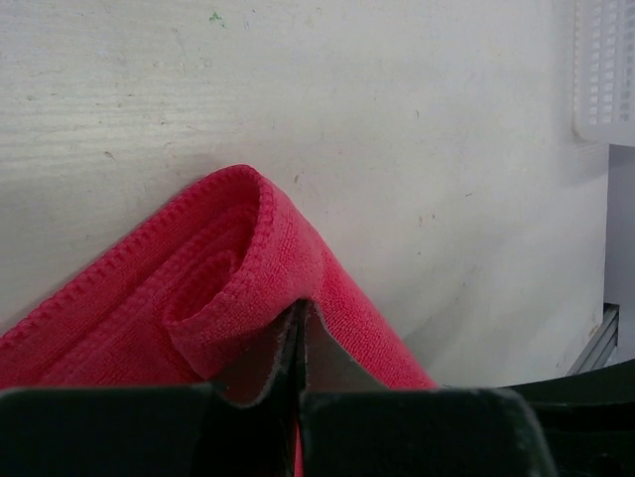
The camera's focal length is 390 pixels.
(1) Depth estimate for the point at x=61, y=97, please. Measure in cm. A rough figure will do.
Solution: The camera is 11 cm from the point at x=61, y=97.
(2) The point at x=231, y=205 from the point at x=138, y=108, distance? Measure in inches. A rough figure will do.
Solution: Just about 2 in.
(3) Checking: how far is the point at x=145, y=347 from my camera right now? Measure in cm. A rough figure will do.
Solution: That's 13 cm.
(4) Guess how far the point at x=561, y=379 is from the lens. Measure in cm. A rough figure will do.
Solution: The point at x=561, y=379 sits about 16 cm away.
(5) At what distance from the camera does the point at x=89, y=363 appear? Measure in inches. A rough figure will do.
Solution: It's 5 in away.
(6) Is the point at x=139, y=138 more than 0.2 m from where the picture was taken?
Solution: No
